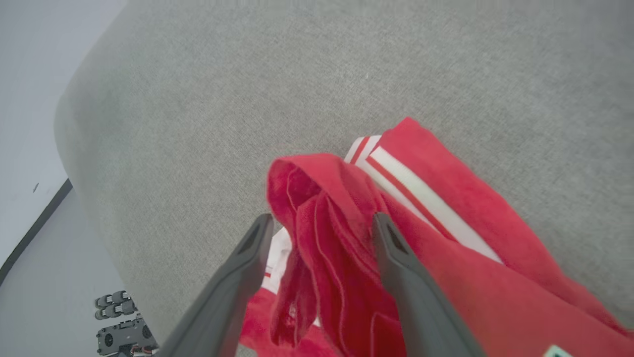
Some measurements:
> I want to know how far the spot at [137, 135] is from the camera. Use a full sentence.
The spot at [137, 135] has a depth from the camera of 25.7 centimeters.
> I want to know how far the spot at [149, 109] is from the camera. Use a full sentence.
The spot at [149, 109] has a depth from the camera of 25.7 centimeters.
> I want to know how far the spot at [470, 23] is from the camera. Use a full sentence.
The spot at [470, 23] has a depth from the camera of 18.3 centimeters.
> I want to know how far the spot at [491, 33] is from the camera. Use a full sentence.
The spot at [491, 33] has a depth from the camera of 17.6 centimeters.
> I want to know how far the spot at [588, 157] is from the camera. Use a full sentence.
The spot at [588, 157] has a depth from the camera of 13.5 centimeters.
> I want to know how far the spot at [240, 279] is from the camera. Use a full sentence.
The spot at [240, 279] has a depth from the camera of 7.3 centimeters.
